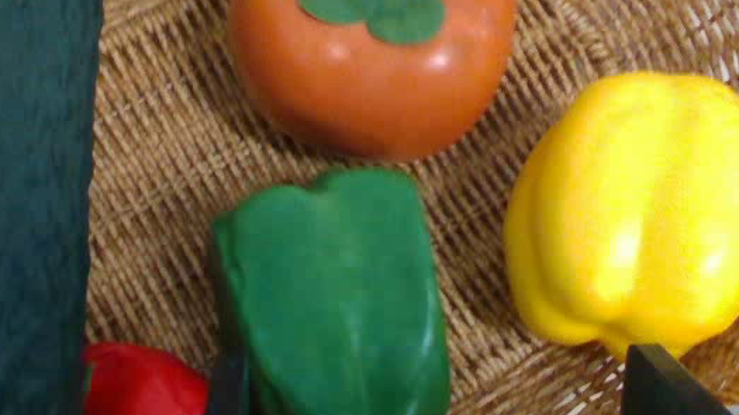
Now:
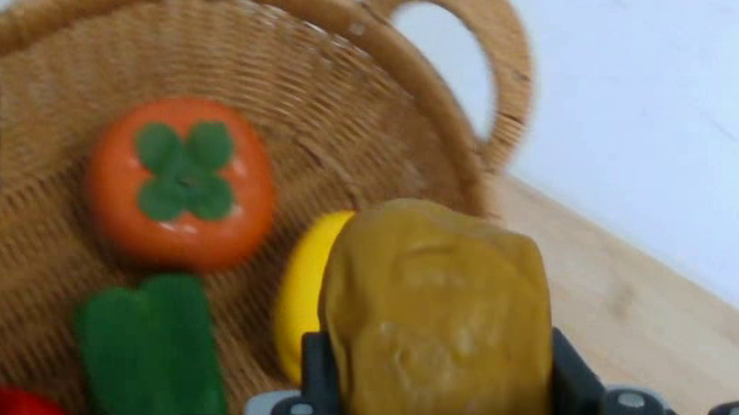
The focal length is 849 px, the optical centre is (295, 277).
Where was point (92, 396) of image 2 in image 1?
[250, 351]
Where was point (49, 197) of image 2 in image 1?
[161, 57]
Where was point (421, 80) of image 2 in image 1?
out of view
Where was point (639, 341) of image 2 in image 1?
out of view
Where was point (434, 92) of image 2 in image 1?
out of view
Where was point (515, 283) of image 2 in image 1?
out of view
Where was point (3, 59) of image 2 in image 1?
out of view
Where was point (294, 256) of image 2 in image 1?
[555, 138]
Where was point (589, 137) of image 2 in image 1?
out of view
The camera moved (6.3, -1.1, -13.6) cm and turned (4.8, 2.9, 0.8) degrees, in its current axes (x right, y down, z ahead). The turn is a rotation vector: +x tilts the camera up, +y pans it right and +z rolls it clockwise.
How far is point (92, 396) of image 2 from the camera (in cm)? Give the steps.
Same point in image 1: (250, 351)
Lens distortion: small
With the camera's turn undone = (250, 351) rotated by (-4.8, -2.9, -0.8) degrees = (208, 425)
Parallax in x = 208 - 92 = 116 px
Pixels from centre = 208 - 295 = -87 px
Depth = (focal length * move right - pixels from centre * move ahead) / parallax = (849 * 6.3 - (-87) * (-13.6)) / 116 = (5348.7 - 1183.2) / 116 = 4165.5 / 116 = 35.9 cm
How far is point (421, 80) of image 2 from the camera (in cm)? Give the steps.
Same point in image 1: out of view, so can't triangulate
Depth ≈ 43.6 cm
